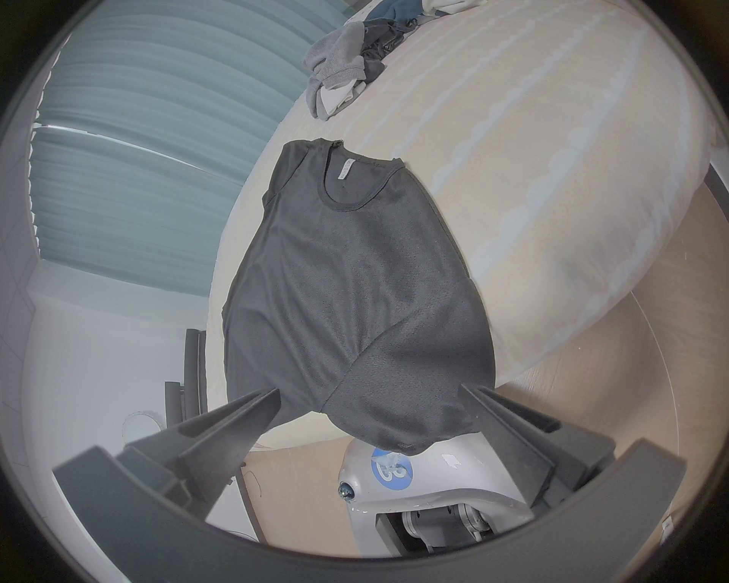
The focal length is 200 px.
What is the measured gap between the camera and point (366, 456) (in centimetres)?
32.6

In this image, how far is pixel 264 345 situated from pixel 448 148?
1.194 ft

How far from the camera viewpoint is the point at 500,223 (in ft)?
0.36

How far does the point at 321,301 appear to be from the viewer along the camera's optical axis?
8.55 inches

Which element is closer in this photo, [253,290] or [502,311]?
[502,311]

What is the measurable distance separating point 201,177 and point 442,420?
6.487 feet

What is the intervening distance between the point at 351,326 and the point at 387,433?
102mm

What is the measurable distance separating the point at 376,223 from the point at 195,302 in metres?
2.86

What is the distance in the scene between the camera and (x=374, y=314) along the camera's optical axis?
16.3cm

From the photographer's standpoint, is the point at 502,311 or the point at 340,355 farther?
the point at 340,355

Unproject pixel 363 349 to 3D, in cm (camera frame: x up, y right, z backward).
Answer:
(-4.9, 0.0, -16.2)

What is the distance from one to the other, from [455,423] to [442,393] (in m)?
0.04

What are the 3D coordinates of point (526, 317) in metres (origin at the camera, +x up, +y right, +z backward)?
(-0.016, 0.097, -0.096)

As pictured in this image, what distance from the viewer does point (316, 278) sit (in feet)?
0.77

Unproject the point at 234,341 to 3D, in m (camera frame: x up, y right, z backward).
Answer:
(-0.125, -0.324, -0.432)

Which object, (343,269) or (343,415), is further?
(343,269)

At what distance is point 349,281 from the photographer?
195mm

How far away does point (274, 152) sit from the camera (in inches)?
26.06

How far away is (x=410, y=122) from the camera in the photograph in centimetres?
18.5

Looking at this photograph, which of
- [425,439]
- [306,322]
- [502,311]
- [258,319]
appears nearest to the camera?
[502,311]

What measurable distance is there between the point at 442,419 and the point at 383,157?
0.27 m

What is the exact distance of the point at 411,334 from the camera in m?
0.14

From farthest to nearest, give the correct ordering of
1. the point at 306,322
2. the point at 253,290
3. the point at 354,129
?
the point at 253,290 > the point at 354,129 > the point at 306,322
